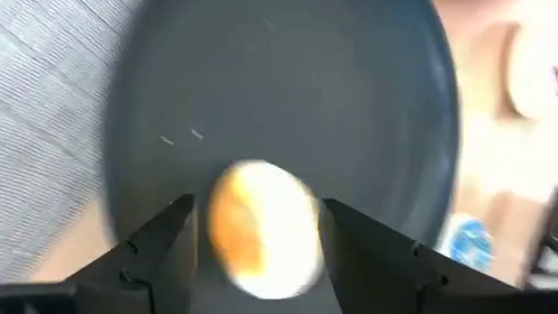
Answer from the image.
Relative to the end effector, the black plate at 318,77 falls on the right.
To be level with the black plate at 318,77, the gripper must still advance 0.087 m.
The gripper, to aim squarely at the yellow-orange donut at 263,232, must move in the image down.
In the pointing direction, the distance still to close between the jaws and the yellow-orange donut at 263,232 is 0.022 m.
In the wrist camera image, the vertical offset of the black plate at 318,77 from the gripper's pointing line is 0.027 m up.
